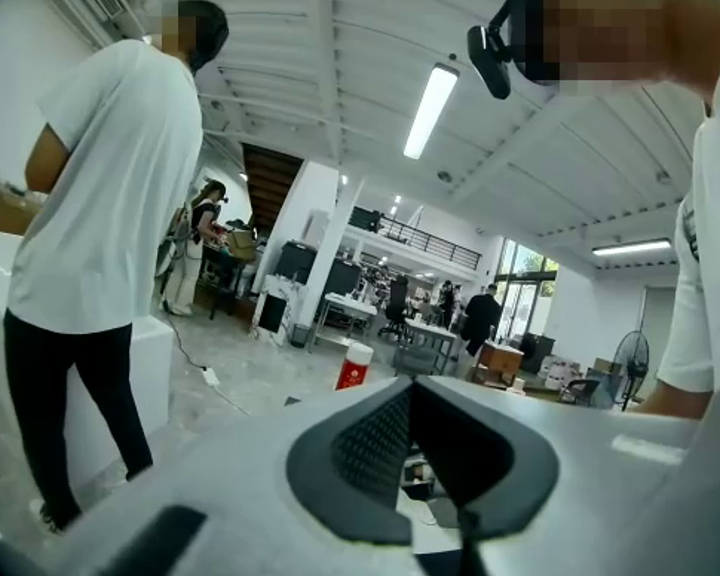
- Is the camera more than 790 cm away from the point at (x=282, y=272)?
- no
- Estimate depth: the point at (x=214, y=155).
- roughly 411.0 cm
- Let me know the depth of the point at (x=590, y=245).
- roughly 258.5 cm
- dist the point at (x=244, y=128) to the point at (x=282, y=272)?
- roughly 254.9 cm
